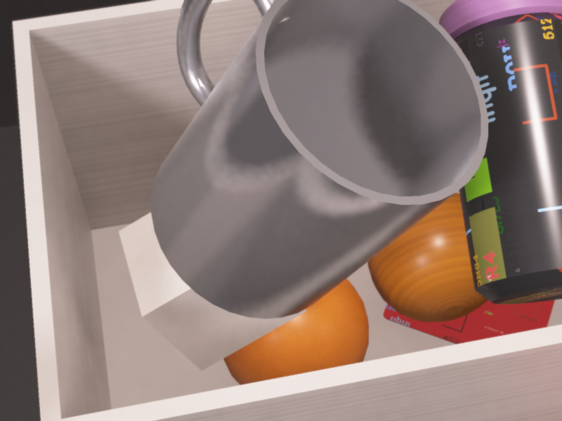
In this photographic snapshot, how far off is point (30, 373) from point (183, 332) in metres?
0.136

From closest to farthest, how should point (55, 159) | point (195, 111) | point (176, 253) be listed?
point (176, 253)
point (55, 159)
point (195, 111)

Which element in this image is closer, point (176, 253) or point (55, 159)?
point (176, 253)

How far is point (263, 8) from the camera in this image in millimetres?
354

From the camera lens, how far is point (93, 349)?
1.584 ft

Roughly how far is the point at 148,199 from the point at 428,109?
0.232 meters

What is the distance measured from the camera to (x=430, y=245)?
0.492m

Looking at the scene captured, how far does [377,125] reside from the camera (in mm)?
405

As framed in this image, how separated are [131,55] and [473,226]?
0.183 meters

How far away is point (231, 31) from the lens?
0.468 m

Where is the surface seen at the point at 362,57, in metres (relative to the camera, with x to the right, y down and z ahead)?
(0.032, -0.060, 0.387)

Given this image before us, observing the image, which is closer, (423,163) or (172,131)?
(423,163)

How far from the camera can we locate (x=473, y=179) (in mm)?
394

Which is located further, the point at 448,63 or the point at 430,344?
the point at 430,344

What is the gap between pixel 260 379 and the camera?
0.474 meters

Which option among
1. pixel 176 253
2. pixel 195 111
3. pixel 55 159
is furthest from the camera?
pixel 195 111

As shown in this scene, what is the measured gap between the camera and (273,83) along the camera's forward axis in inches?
15.96

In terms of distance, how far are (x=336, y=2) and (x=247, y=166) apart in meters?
0.074

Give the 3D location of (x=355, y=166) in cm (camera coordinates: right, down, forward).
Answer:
(3.2, -1.9, 42.5)

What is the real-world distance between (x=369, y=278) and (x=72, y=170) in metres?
0.175

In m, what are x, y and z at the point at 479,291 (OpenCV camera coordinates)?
(0.080, 0.033, 0.400)

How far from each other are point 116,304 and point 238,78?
255mm

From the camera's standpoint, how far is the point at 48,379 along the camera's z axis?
1.144 feet
